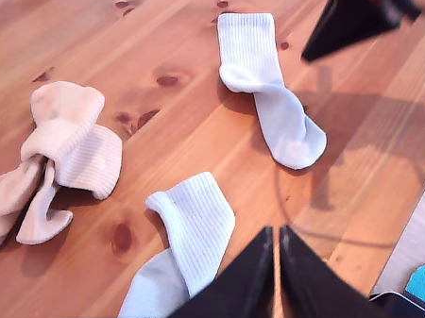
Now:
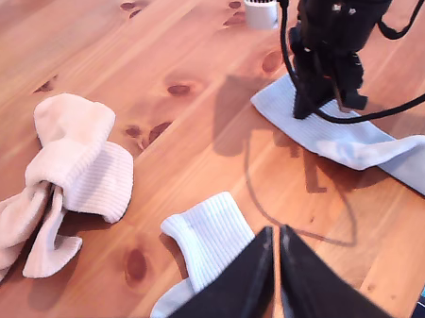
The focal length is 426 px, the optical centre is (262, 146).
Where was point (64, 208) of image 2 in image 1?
[56, 182]
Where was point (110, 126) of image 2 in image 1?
[99, 108]
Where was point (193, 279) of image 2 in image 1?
[174, 249]
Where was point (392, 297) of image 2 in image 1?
[358, 268]
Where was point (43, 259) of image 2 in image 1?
[36, 225]
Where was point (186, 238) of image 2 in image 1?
[169, 212]
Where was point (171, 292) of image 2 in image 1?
[153, 260]
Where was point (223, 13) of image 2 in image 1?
[211, 12]
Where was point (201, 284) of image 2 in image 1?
[181, 252]
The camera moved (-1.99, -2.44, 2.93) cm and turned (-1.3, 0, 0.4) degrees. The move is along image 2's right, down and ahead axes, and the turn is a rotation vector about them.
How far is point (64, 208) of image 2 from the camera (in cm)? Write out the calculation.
In image 1: (56, 182)
Lens distortion: small
Corrected for the turn = (56, 182) rotated by (1.3, 0, -0.4) degrees = (57, 174)
Disparity in y = 174 − 208 = -34 px
Pixels from centre = 174 − 146 = 28 px
Depth = (focal length × move down − pixels from centre × move ahead) / disparity = (426 × (-2.44) − 28 × 2.93) / (-34) = (-1039.44 − 82.04) / (-34) = -1121.48 / (-34) = 33.0 cm
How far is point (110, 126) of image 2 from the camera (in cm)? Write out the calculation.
In image 1: (99, 108)
Lens distortion: small
Corrected for the turn = (99, 108) rotated by (1.3, 0, -0.4) degrees = (98, 99)
Disparity in y = 99 − 126 = -27 px
Pixels from centre = 99 − 146 = -47 px
Depth = (focal length × move down − pixels from centre × move ahead) / disparity = (426 × (-2.44) − (-47) × 2.93) / (-27) = (-1039.44 − (-137.71)) / (-27) = -901.73 / (-27) = 33.4 cm
